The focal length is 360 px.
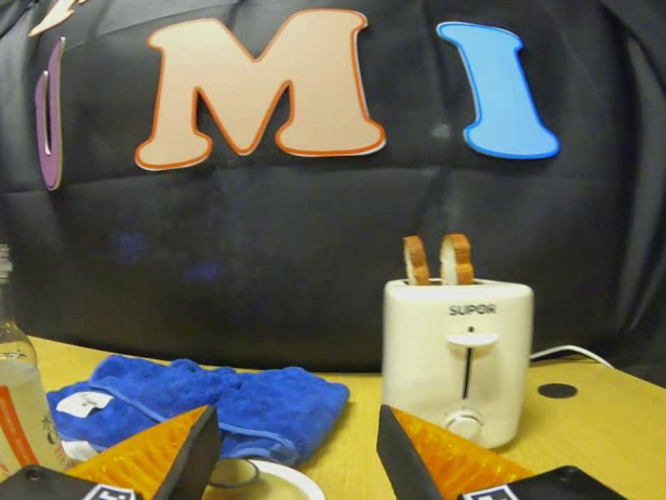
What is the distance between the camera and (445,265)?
382 mm

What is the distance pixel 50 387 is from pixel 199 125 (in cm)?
49.0

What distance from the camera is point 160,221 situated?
0.476m

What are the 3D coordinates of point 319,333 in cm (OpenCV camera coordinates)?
(-1.9, 14.0, 49.2)

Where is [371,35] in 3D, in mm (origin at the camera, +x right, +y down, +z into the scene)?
(69, -396, 455)

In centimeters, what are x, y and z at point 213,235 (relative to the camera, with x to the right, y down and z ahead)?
(-17.3, -2.5, 47.7)

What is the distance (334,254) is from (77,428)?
1.333ft

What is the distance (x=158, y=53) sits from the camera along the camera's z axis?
45.0 centimetres

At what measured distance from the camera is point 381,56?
1.499ft

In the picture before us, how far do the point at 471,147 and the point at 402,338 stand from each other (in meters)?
0.349

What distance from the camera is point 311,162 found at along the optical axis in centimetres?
46.3

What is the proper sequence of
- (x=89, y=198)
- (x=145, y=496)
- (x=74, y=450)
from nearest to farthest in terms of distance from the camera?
(x=145, y=496), (x=74, y=450), (x=89, y=198)

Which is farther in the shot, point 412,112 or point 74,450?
point 412,112

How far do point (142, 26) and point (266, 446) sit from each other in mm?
786

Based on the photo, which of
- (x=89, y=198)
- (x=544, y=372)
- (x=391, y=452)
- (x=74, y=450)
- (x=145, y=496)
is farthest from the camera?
(x=89, y=198)

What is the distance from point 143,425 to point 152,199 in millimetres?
368

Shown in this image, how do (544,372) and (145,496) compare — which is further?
(544,372)

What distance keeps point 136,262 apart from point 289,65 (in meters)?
0.425

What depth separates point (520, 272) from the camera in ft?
1.483

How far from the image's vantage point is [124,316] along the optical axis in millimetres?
504

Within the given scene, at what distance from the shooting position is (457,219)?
18.22 inches

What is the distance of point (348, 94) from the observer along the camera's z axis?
456mm

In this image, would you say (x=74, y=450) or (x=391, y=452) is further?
(x=74, y=450)
